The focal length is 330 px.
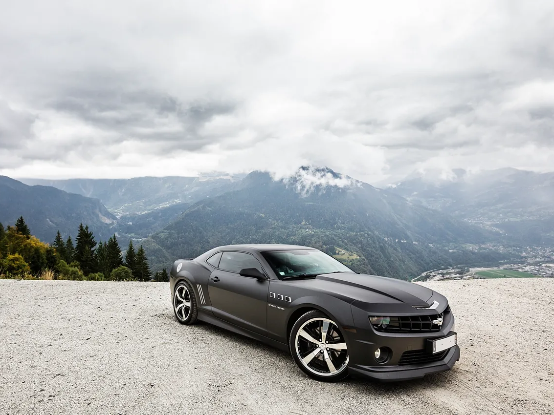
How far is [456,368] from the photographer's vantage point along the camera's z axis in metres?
4.41

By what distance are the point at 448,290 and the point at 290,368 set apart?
25.3 feet

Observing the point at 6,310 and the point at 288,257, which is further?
the point at 6,310

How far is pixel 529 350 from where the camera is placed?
5.25 m

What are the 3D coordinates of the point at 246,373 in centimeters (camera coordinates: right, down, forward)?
(-38, 204, 400)

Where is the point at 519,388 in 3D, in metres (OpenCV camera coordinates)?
(2.75, 2.07, 3.91)

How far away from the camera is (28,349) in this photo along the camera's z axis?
447cm

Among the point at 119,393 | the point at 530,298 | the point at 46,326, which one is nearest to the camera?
the point at 119,393

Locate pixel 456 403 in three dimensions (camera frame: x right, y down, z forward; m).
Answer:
(1.81, 1.98, 3.42)

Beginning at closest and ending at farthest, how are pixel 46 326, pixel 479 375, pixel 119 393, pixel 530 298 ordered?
pixel 119 393, pixel 479 375, pixel 46 326, pixel 530 298

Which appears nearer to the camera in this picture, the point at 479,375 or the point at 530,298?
the point at 479,375

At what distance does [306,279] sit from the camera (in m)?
4.50

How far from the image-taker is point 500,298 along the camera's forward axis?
8706mm

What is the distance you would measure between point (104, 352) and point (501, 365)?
546 centimetres

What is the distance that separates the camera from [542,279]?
10.6 m

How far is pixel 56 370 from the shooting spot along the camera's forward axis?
12.5 ft

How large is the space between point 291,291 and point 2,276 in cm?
1307

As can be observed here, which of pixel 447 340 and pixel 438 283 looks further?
pixel 438 283

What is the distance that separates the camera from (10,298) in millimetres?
7545

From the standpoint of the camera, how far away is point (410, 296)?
3941mm

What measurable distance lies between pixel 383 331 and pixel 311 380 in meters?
1.07

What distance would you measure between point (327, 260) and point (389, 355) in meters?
2.15

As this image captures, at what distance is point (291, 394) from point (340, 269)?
218cm
